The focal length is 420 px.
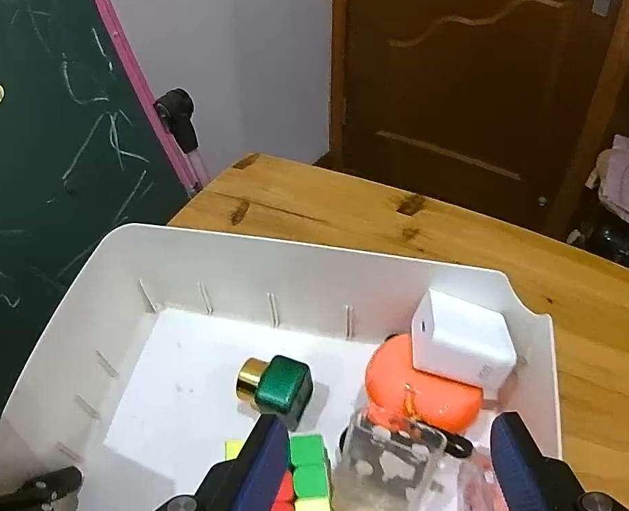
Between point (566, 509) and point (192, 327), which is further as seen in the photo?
point (192, 327)

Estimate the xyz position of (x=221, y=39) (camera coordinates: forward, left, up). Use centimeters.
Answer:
(91.9, 24.5, 52.7)

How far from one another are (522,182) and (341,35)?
785 mm

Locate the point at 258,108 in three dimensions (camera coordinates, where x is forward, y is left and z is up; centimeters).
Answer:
(116.1, 17.3, 42.3)

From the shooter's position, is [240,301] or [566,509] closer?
[566,509]

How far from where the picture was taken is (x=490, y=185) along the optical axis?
1345 mm

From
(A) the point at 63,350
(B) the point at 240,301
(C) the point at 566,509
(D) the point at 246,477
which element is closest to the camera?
(C) the point at 566,509

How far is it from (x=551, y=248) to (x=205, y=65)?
2.843 ft

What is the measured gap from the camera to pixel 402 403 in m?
0.222

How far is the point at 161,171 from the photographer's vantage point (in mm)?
603

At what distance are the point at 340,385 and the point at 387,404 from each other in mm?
68

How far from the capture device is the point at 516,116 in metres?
1.139

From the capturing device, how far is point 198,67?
900 mm

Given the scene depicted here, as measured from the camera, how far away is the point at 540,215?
1.295 metres

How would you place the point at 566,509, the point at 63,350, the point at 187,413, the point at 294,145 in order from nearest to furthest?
the point at 566,509, the point at 63,350, the point at 187,413, the point at 294,145

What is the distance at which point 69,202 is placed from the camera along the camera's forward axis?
1.613 ft

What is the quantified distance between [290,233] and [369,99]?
1.142 meters

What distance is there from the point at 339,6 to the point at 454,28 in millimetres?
382

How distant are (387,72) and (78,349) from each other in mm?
1299

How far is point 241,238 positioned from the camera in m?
0.279

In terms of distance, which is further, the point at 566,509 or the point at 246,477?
the point at 246,477

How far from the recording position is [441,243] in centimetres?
39.0

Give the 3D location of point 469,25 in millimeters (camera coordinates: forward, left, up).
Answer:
(1049, -414, 695)
